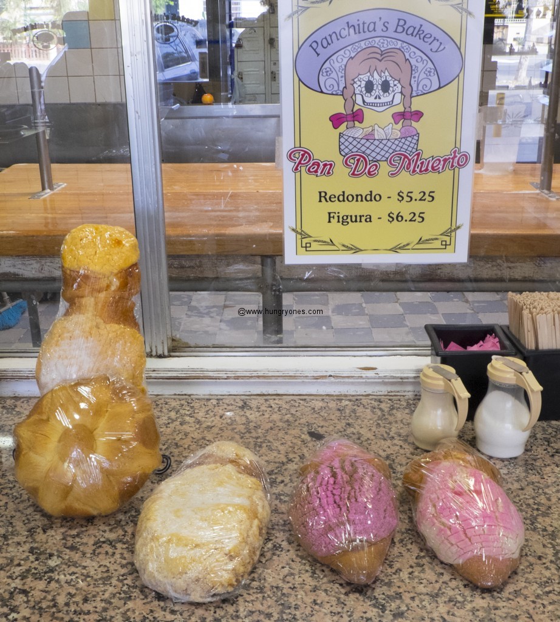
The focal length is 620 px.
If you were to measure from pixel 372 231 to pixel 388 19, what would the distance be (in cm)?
34

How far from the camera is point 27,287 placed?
1.23m

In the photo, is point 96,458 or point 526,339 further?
point 526,339

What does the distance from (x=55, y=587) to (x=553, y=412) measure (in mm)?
799

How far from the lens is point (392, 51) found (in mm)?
984

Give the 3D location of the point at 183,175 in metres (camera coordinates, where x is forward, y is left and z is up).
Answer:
(1.08, 0.17, 0.23)

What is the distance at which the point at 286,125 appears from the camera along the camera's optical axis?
3.38 ft

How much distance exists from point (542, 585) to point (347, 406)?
46 cm

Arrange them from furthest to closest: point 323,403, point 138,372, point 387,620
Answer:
point 323,403, point 138,372, point 387,620

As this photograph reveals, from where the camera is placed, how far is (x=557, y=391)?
3.34 ft

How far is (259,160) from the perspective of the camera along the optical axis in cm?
106

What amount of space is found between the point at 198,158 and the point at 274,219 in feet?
0.55

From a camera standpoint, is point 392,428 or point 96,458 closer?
point 96,458

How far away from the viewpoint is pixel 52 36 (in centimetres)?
106

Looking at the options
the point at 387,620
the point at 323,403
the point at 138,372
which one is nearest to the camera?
the point at 387,620

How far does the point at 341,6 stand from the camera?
972 millimetres

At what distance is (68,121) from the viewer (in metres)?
1.08

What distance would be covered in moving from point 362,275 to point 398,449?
1.11ft

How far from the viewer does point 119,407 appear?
81 cm

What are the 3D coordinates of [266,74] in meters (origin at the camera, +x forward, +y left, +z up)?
(1.00, 0.02, 0.38)

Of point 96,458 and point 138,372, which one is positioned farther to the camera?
point 138,372

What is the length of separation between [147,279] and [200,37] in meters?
0.42

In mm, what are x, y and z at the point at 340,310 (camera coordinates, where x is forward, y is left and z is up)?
(1196, -116, 1)
